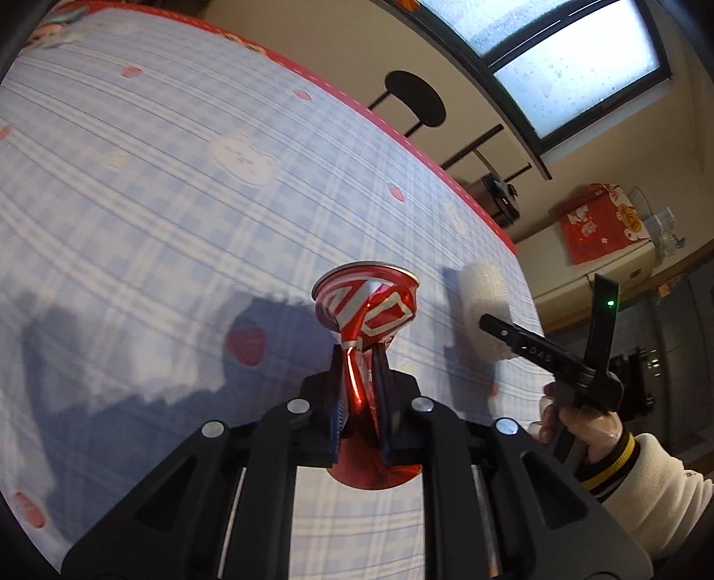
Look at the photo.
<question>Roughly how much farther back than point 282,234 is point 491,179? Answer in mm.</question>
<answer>About 907 millimetres.</answer>
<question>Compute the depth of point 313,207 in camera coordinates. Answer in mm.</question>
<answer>About 232 millimetres.</answer>
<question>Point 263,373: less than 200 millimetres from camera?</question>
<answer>Yes.</answer>
